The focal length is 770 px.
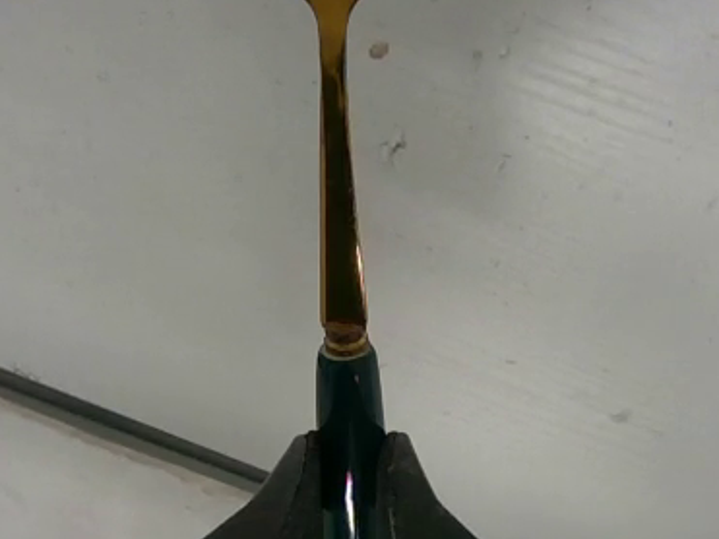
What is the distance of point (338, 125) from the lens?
0.383ft

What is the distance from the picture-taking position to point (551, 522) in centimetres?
29.9

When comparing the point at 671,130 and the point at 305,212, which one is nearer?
the point at 671,130

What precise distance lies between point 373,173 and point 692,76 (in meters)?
0.09

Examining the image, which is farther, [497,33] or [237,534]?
[497,33]

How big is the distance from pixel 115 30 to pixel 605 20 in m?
0.12

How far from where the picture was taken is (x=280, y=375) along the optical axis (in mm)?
287

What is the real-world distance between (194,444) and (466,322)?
158 mm

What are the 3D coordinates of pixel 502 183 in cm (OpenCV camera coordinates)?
(3.9, -2.3, 20.8)

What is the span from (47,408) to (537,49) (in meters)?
0.28

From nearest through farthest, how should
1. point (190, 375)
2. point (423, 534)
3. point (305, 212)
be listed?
point (423, 534)
point (305, 212)
point (190, 375)

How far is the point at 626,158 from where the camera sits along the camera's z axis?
0.633 feet

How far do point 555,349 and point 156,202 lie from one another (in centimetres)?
13.5

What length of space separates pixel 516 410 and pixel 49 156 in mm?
175

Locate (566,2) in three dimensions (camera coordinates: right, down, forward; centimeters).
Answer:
(4.6, -5.8, 17.4)

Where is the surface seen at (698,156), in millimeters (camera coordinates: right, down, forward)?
(83, -27, 187)

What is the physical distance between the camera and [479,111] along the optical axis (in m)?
0.20

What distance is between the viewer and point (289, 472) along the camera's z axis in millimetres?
117

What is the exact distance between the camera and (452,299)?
23.9 centimetres

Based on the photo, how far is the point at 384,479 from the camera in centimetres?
11.3

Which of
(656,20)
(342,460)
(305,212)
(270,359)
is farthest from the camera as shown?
(270,359)

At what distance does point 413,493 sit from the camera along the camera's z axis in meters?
0.10
